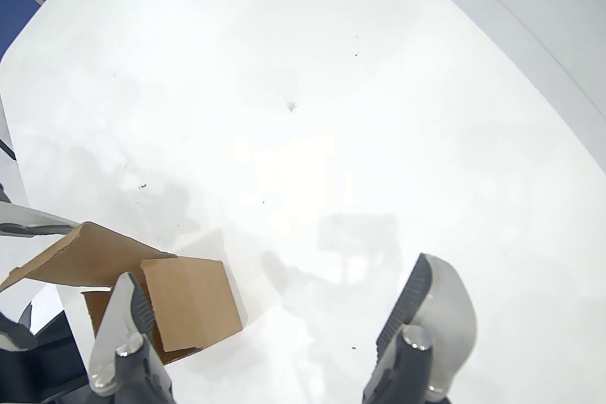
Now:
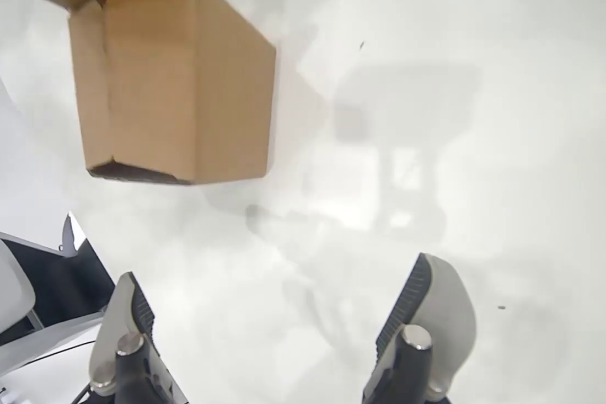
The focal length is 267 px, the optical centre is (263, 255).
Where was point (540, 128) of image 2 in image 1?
[344, 247]
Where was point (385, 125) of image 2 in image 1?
[273, 244]
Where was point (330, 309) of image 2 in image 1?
[250, 360]
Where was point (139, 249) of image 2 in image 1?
hidden
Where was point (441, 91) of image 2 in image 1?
[297, 229]
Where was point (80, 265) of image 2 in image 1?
[34, 352]
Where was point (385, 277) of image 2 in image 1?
[281, 333]
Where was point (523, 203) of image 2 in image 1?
[344, 285]
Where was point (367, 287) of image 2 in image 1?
[272, 341]
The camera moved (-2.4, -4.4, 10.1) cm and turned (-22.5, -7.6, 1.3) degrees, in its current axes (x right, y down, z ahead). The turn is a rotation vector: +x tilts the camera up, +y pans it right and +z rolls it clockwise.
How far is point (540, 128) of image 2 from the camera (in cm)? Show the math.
Same point in image 1: (344, 247)
Lens distortion: too large to triangulate
Estimated depth ≈ 12.2 cm
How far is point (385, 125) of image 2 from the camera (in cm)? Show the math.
Same point in image 1: (273, 244)
Lens distortion: small
With the camera's turn undone = (273, 244) rotated by (22.5, 7.6, -1.3) degrees = (311, 129)
Disparity in x = 311 - 385 = -74 px
Pixels from centre = 311 - 263 = 48 px
Depth = (focal length × move right - pixels from centre × move ahead) / disparity = (267 × (-2.4) - 48 × 10.1) / (-74) = (-640.8 - 484.8) / (-74) = -1125.6 / (-74) = 15.2 cm
